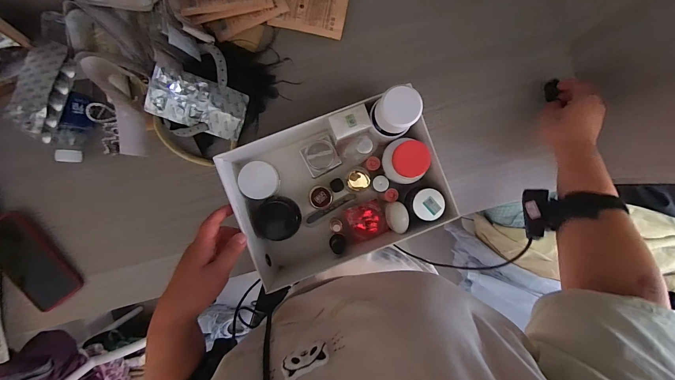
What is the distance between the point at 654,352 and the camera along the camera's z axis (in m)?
0.241

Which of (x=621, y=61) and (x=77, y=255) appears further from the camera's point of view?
(x=77, y=255)

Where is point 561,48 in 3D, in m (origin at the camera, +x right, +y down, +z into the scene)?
(0.378, -0.239, 0.503)

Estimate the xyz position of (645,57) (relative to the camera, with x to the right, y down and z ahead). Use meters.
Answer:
(0.441, -0.190, 0.427)

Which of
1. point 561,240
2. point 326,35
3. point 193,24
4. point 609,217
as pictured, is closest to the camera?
point 609,217

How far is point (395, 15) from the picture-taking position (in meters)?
0.550

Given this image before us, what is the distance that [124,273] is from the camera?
52.7 centimetres

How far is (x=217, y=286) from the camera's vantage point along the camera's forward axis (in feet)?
1.202

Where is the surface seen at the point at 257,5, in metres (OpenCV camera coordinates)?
(-0.122, -0.284, 0.459)

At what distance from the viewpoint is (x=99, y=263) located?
0.515 meters

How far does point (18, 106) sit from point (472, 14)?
72.1 cm

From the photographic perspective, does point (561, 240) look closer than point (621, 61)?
Yes

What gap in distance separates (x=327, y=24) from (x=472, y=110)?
0.987ft

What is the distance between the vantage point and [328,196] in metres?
0.483

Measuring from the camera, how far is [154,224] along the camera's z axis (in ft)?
1.739

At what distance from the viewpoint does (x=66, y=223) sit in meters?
0.491

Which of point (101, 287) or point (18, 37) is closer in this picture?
point (18, 37)

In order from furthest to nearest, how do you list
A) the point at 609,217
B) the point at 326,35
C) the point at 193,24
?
the point at 326,35
the point at 193,24
the point at 609,217

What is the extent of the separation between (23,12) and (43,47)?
0.190 feet

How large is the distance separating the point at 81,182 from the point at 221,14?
1.167ft

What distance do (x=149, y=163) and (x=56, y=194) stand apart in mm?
146

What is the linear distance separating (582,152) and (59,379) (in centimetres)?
115.3

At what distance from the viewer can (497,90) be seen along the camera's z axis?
534 millimetres
